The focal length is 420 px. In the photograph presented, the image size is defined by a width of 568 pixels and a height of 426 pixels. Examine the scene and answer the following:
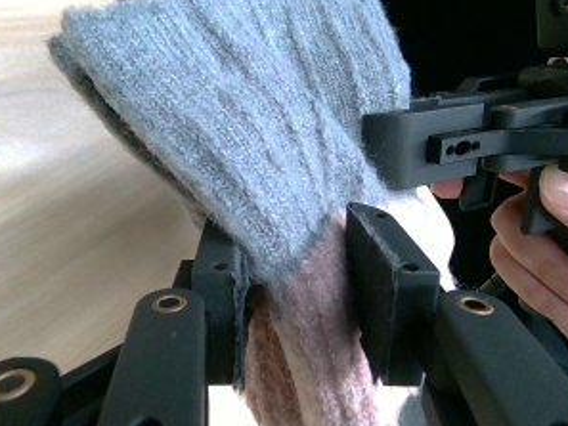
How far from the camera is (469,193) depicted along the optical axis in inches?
7.46

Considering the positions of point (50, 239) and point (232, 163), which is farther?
point (50, 239)

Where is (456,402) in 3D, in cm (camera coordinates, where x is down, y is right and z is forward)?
(3.0, 2.7, 6.8)

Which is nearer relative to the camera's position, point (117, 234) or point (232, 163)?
point (232, 163)

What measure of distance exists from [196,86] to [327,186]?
0.125 feet

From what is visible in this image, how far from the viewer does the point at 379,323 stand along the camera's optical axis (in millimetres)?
81

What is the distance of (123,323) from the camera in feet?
0.53

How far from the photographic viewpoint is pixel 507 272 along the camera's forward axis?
21.3cm

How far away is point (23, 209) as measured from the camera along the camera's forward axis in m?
0.15

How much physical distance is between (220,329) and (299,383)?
0.079ft

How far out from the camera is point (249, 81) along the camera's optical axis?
9.5 cm

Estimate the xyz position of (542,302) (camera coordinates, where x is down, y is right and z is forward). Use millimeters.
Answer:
(43, 123, 205)

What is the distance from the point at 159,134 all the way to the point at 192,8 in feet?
0.11

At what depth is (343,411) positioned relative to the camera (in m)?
0.09

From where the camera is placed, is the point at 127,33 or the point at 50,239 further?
the point at 50,239

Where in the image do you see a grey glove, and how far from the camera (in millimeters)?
(255, 127), 92 millimeters

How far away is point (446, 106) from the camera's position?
0.14m

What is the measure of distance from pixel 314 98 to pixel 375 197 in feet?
0.11
